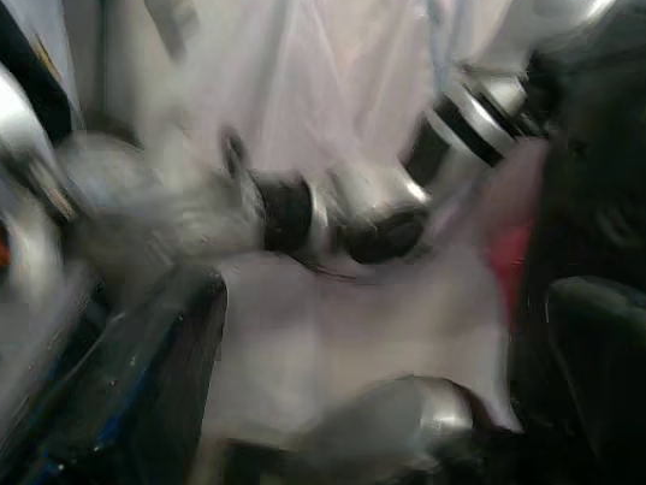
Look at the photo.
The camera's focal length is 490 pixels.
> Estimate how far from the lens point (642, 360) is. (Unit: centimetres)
Approximately 7.2 centimetres.
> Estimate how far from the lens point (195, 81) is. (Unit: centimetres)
Roughly 50.8 centimetres.
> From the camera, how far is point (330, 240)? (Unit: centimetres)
34.0 centimetres, roughly.
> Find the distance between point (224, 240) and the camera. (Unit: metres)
It's about 0.292 metres away.
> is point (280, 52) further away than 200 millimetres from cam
Yes.
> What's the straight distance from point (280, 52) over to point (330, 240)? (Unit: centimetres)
Just about 25.2 centimetres.
